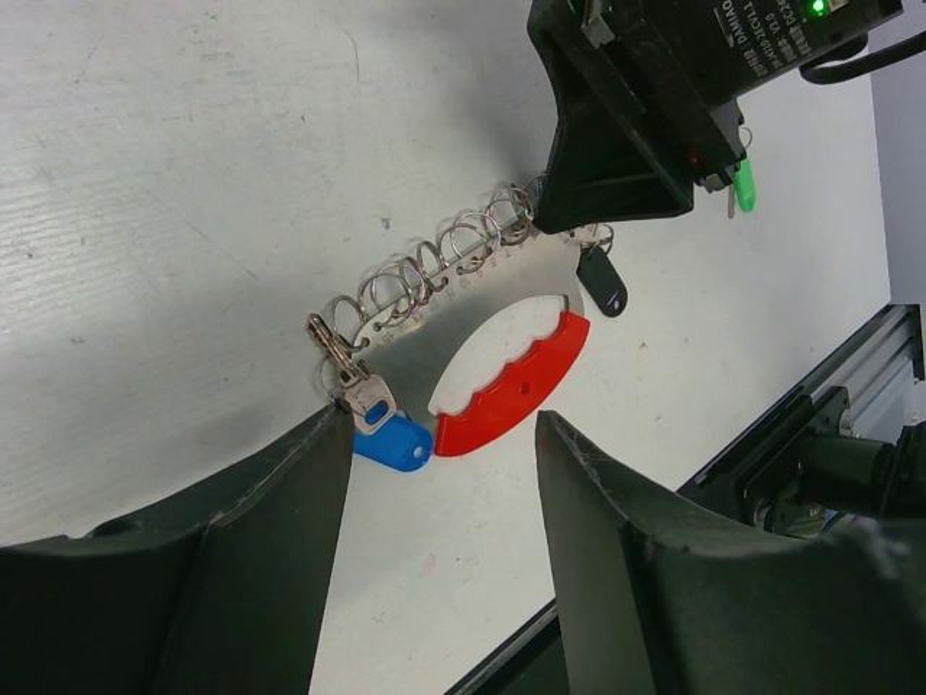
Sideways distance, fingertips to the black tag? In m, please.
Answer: right by 0.082 m
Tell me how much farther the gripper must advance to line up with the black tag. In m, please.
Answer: 0.157 m
